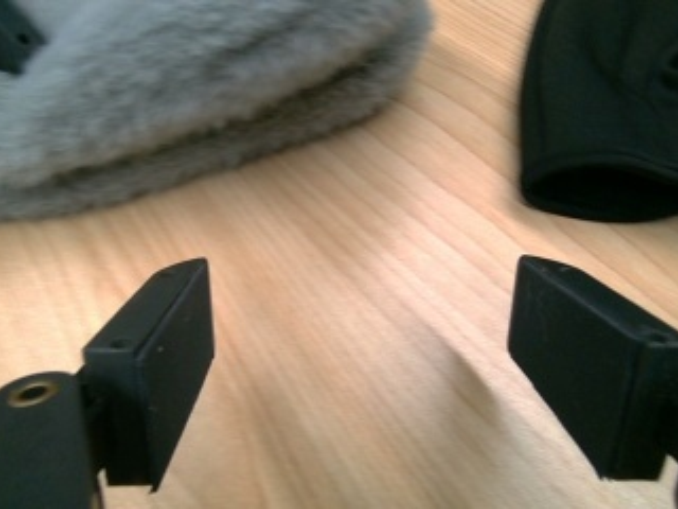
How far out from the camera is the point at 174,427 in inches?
2.83

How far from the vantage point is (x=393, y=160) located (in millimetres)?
152

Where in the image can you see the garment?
[136,85]

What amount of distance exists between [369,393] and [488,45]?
14.3 cm

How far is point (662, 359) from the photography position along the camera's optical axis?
0.209ft

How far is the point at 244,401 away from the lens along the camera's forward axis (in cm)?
11.3

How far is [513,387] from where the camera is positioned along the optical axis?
0.116 m

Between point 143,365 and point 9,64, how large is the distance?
127mm

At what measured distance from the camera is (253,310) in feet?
0.410

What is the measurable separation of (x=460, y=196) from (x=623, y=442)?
0.090 metres

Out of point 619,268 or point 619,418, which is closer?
point 619,418

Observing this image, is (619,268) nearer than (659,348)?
No

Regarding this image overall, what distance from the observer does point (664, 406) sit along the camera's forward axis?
6.6 cm

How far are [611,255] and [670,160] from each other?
2.9 centimetres

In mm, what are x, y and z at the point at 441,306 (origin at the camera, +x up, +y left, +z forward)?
(-14, -28, 126)

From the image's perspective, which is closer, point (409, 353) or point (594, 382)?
point (594, 382)

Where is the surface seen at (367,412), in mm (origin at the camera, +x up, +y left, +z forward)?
(-38, -7, 112)

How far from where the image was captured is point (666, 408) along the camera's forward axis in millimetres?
66
